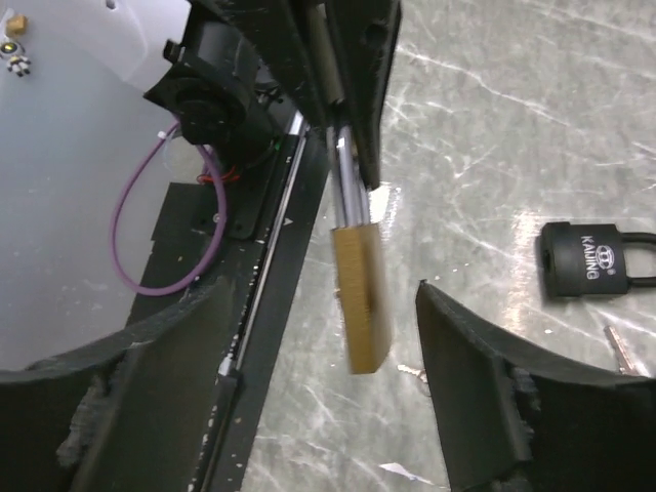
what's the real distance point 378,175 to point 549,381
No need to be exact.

approx. 13 centimetres

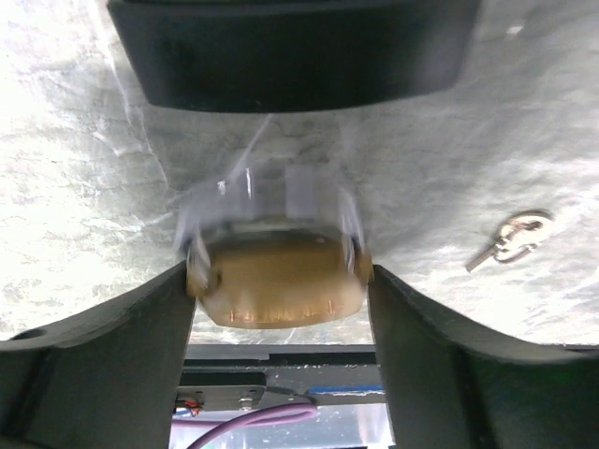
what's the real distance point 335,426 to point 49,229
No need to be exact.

approx. 46 centimetres

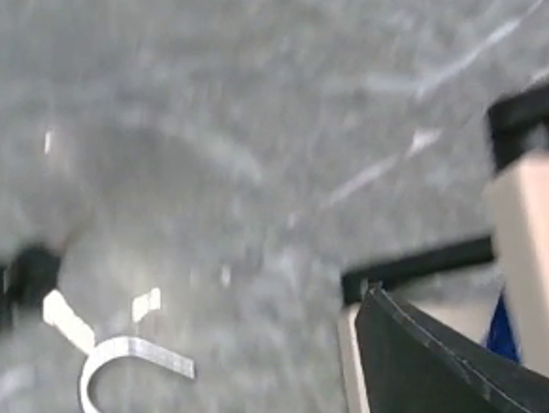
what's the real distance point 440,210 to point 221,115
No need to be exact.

approx. 15 centimetres

